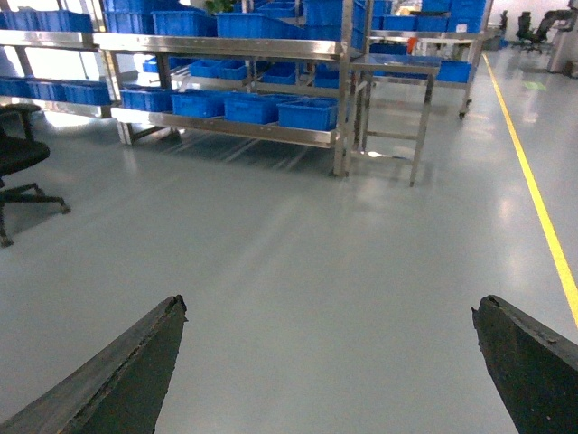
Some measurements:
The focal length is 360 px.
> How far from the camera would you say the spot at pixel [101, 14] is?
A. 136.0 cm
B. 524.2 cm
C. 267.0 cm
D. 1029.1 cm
C
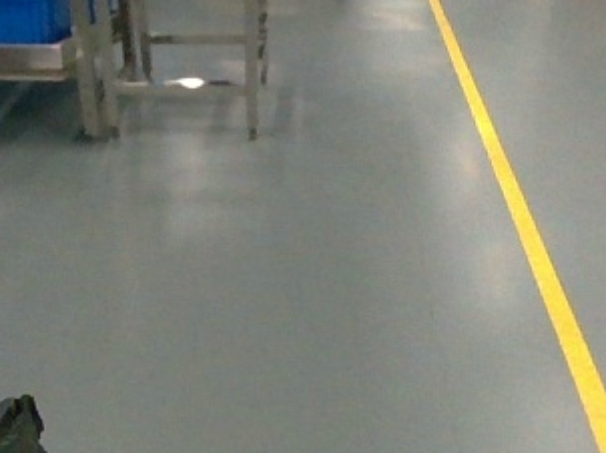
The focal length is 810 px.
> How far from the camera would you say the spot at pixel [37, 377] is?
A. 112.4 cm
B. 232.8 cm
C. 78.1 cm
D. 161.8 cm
D
